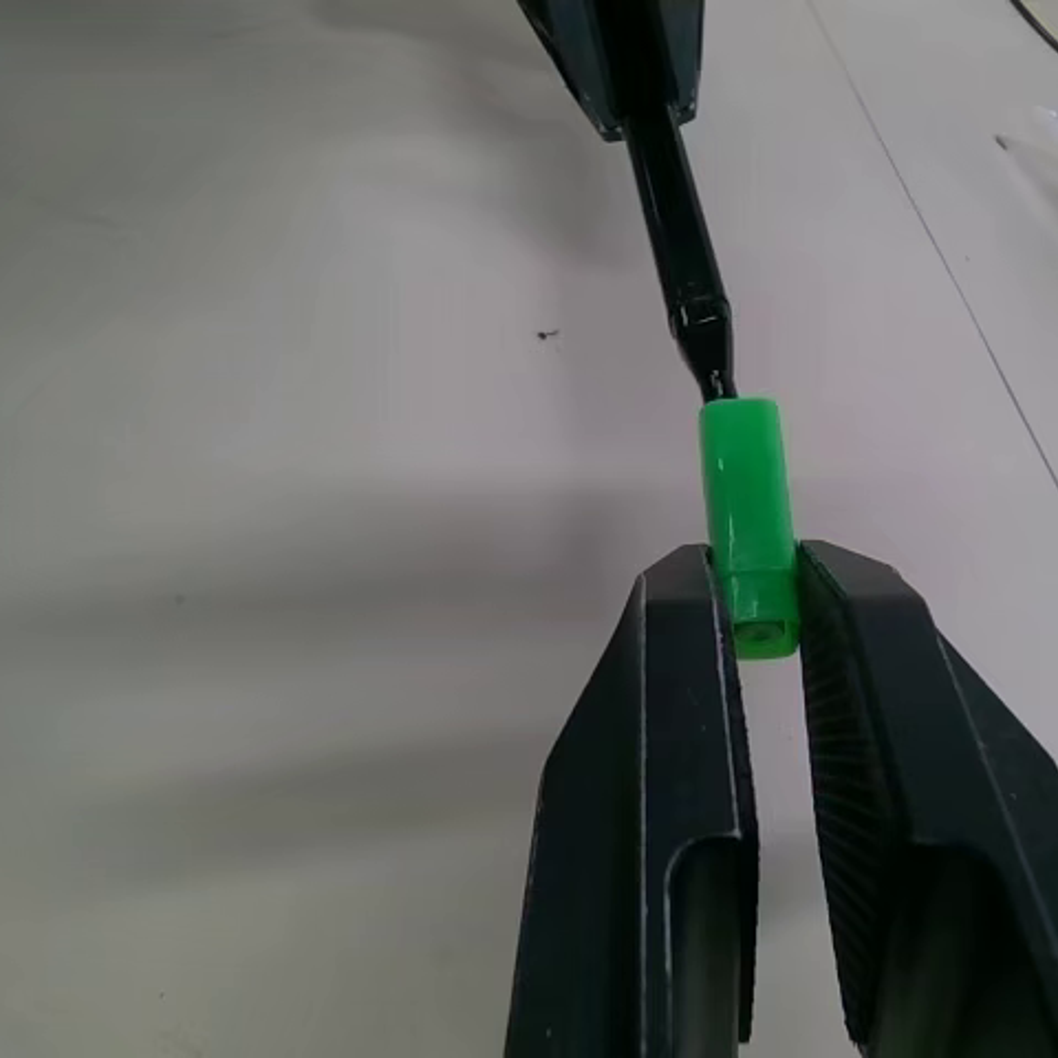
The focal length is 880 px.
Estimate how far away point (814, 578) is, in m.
0.089
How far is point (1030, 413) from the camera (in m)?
0.331
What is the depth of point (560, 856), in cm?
6.0
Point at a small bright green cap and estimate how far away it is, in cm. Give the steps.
Position in the image: (743, 488)
Edges: (733, 397), (768, 657)
Size in the image = √((768 - 733)² + (657 - 397)²) = 262 px
True size ≈ 3.2 cm
Distance = focal length · true size / size in the image = 880 · 3.2 / 262 = 10.7 cm
